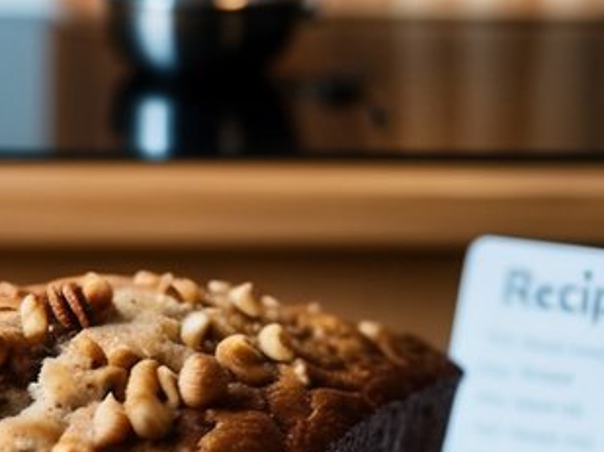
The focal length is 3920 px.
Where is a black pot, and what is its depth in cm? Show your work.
Pixel: (202, 14)
Endpoints: (106, 18), (313, 10)
Apparent span = √((313 - 106)² + (18 - 10)²) = 207 px
True span ≈ 10.4 cm
Depth = focal length · true span / apparent span = 3920 · 10.4 / 207 = 196.9 cm
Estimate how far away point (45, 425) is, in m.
1.312
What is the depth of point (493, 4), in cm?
215.2
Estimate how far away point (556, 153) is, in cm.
185.5
